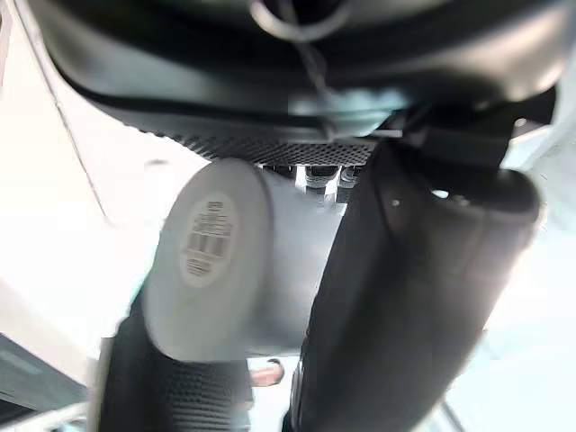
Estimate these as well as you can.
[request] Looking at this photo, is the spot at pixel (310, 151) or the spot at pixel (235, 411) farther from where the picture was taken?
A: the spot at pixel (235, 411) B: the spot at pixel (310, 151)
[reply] A
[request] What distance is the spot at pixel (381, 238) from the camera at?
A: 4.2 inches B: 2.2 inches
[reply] B
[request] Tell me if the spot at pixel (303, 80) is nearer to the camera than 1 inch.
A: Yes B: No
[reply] B
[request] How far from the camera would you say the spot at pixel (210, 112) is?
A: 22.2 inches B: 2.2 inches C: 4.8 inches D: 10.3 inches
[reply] B
